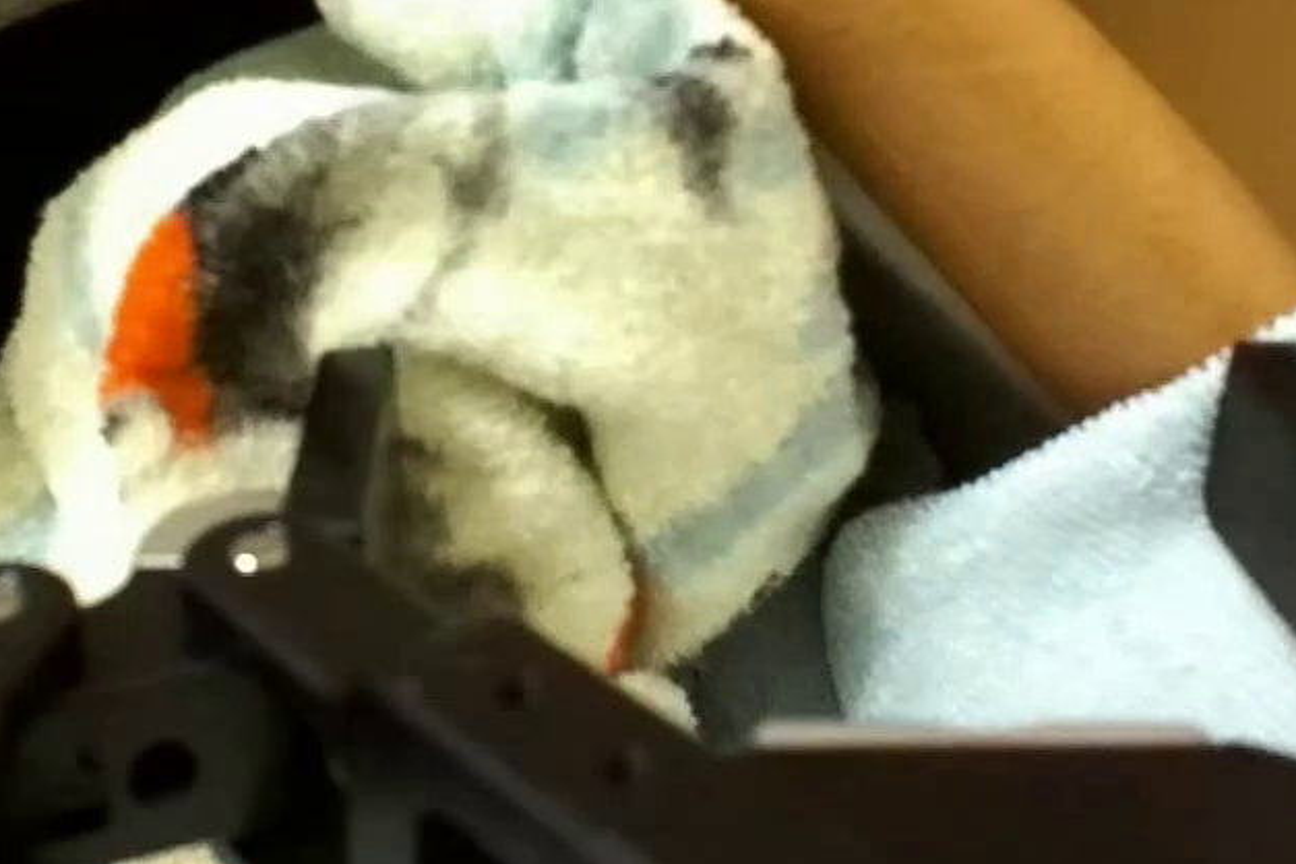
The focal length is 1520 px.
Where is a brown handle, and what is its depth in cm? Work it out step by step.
Location: (999, 120)
Opposite edges: (895, 224), (1100, 35)
Span in pixels = √((1100 − 895)² + (224 − 35)²) = 279 px
Real span ≈ 2.9 cm
Depth = focal length × real span / span in pixels = 1520 × 2.9 / 279 = 15.8 cm
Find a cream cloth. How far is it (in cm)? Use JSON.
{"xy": [627, 224], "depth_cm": 15.3}
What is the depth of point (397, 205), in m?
0.155
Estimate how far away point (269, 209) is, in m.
0.156
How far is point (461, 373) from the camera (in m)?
0.161
